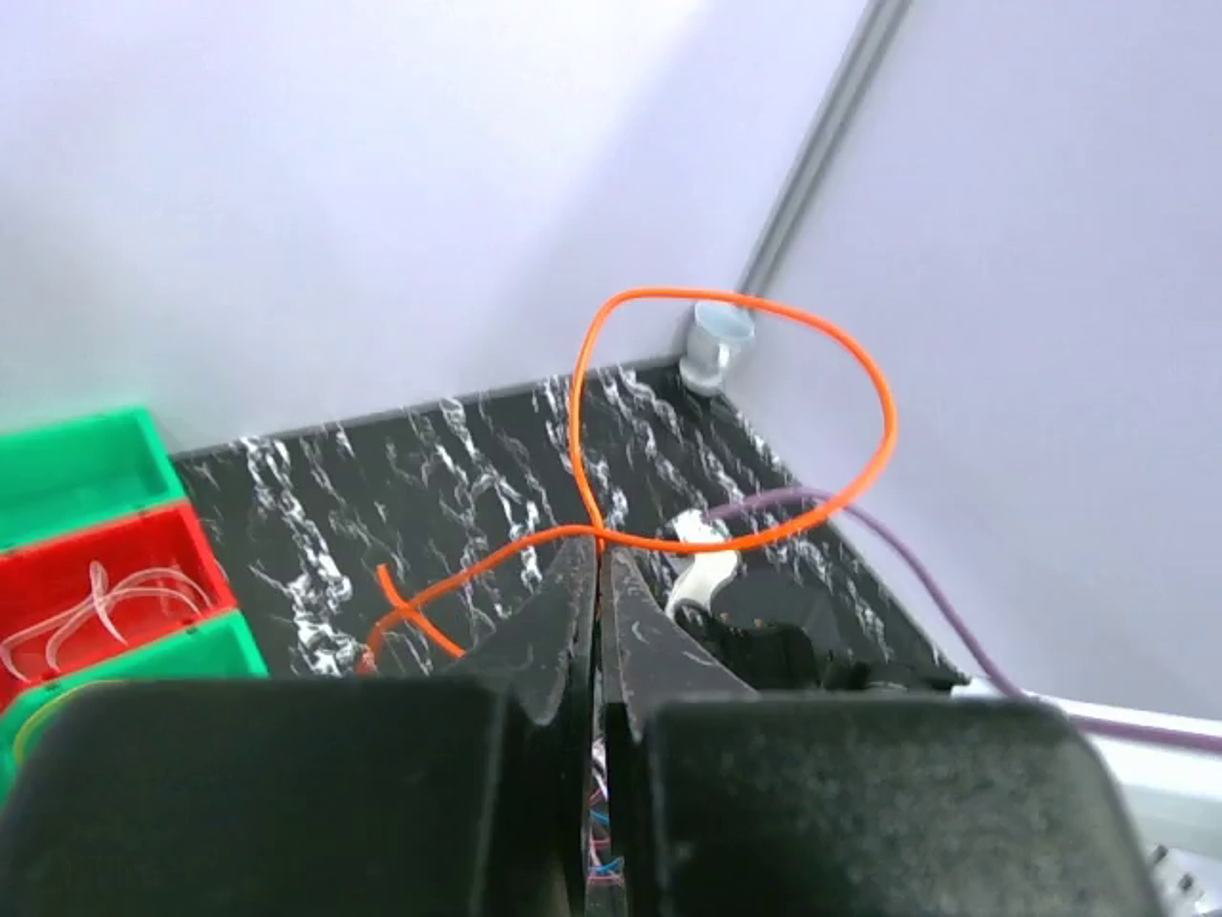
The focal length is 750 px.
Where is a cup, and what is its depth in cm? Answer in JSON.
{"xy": [718, 335], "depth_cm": 97.2}
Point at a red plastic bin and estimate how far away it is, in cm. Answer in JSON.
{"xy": [44, 577], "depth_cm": 58.4}
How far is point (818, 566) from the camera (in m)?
0.883
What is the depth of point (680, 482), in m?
0.913
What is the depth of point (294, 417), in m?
0.795
